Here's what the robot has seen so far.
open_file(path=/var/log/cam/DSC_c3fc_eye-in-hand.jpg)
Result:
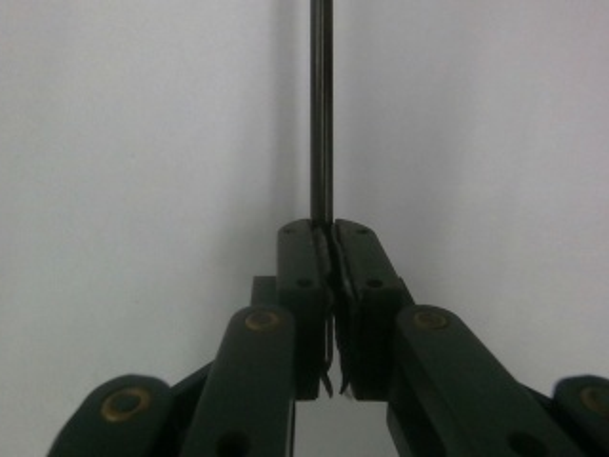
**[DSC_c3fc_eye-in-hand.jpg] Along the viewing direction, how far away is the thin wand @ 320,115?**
9.1 cm.

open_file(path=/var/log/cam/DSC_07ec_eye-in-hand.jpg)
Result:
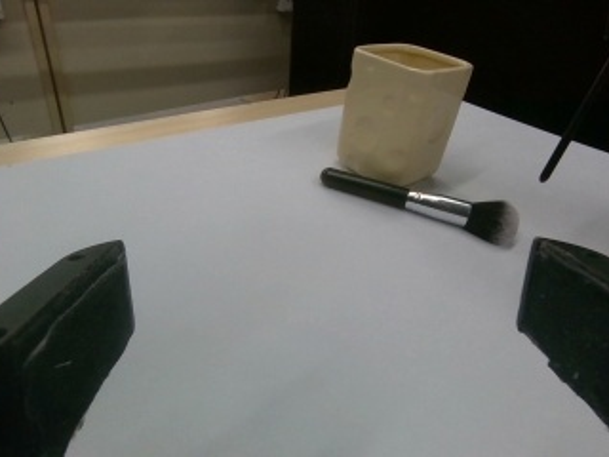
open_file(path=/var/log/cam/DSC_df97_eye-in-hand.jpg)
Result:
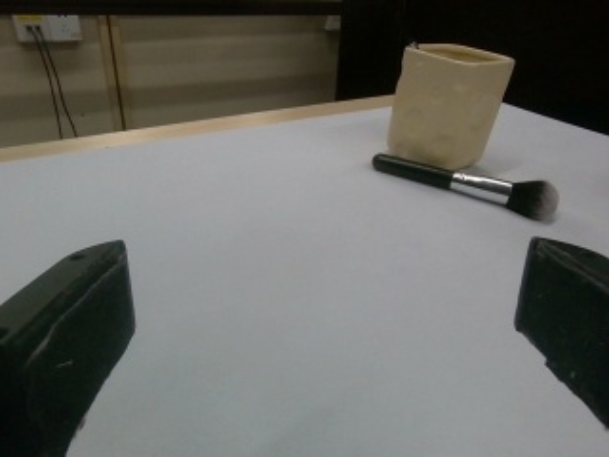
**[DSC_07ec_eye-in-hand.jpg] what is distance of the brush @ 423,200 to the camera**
34.6 cm.

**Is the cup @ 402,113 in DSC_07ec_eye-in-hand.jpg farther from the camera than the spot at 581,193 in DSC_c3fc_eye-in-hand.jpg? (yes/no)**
Yes.

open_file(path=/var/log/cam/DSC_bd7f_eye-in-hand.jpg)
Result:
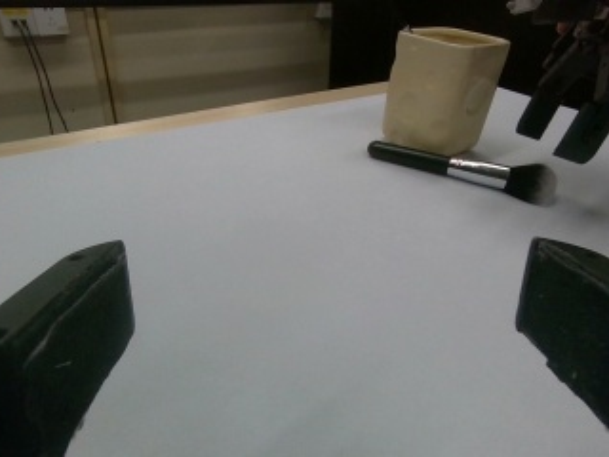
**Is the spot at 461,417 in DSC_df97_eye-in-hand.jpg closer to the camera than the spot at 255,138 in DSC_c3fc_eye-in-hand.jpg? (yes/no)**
No.

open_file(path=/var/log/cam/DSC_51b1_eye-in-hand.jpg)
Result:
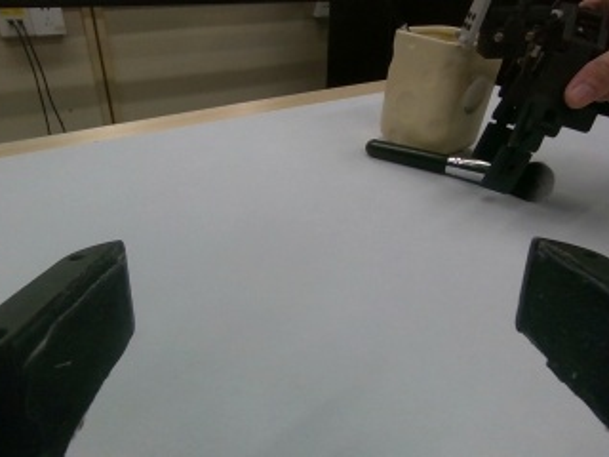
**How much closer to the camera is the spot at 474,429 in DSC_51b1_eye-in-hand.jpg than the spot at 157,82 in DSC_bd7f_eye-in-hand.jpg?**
128.6 cm.

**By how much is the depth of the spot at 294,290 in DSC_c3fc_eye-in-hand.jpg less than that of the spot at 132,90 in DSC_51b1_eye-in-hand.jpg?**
135.8 cm.

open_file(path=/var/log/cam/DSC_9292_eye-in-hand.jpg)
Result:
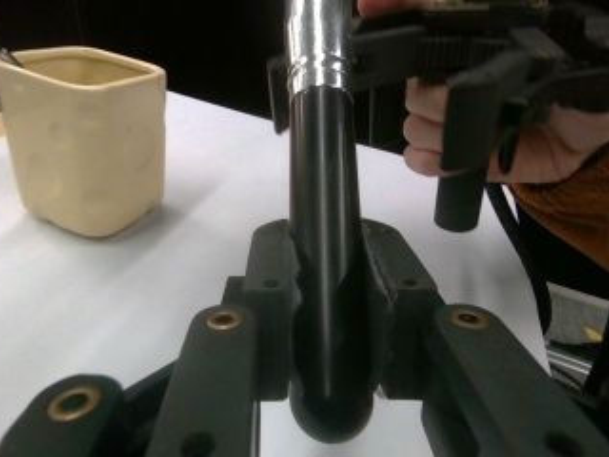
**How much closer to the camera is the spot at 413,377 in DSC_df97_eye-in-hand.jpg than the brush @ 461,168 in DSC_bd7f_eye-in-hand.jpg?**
16.7 cm.

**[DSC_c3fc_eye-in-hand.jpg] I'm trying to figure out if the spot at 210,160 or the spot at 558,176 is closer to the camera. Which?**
The spot at 210,160.

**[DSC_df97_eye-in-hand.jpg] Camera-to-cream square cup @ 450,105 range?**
38.0 cm.

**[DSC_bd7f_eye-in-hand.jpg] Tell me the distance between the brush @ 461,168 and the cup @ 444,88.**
7.3 cm.

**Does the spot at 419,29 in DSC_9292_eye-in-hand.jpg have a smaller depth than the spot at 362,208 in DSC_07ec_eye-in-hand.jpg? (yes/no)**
Yes.

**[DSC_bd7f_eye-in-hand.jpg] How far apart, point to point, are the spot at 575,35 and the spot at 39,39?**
136.6 cm.

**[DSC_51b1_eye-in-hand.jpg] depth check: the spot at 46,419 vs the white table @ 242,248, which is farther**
The white table @ 242,248.

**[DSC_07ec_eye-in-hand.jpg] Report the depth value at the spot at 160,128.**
47.4 cm.

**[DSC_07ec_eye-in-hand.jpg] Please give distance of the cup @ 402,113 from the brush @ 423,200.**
7.3 cm.

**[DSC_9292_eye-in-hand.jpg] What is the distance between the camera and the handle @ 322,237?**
8.8 cm.

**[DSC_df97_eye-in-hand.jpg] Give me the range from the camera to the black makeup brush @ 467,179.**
38.3 cm.

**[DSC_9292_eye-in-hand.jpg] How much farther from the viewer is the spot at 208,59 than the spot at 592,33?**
76.8 cm.

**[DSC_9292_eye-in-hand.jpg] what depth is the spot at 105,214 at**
26.8 cm.

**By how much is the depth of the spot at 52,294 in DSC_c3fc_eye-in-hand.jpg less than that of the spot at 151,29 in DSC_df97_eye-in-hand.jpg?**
125.9 cm.

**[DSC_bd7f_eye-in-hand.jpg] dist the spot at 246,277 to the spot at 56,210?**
16.1 cm.

